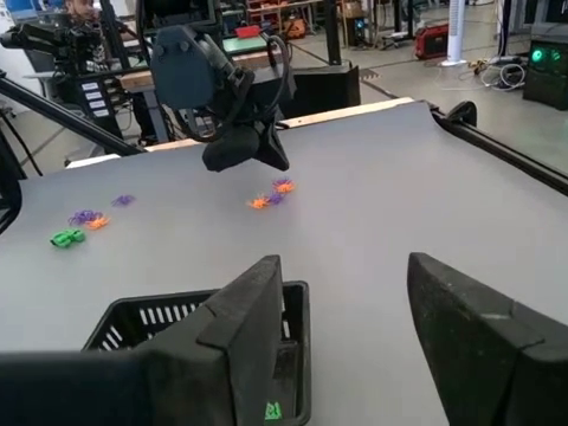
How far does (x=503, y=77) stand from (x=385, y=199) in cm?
374.1

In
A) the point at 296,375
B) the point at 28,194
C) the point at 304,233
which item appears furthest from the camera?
the point at 28,194

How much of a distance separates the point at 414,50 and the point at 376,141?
5185 mm

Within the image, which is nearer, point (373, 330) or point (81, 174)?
point (373, 330)

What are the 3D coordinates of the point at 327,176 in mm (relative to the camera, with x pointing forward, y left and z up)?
(560, -64, 53)

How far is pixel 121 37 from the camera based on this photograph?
1881 millimetres

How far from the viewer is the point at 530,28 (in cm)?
346.7

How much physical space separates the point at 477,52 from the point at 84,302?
4.91 meters

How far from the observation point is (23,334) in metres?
0.38

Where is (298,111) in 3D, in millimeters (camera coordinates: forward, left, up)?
(2567, -104, 677)

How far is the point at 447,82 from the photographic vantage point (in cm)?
394.5

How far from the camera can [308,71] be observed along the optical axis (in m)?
2.57

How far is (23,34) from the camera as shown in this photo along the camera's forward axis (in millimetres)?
1818

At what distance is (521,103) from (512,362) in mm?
3756

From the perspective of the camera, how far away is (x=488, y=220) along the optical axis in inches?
15.91

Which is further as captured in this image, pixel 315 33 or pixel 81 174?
pixel 315 33

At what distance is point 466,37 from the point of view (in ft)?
15.08

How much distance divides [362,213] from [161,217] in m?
0.27

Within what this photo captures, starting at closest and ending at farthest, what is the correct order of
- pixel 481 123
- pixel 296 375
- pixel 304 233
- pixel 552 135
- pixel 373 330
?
pixel 296 375, pixel 373 330, pixel 304 233, pixel 552 135, pixel 481 123

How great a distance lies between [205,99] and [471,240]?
30.1 cm

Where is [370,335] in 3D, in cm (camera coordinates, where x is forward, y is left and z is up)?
(30.3, -7.0, -9.8)

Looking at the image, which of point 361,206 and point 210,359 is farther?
point 361,206

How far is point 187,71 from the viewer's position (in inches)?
14.34
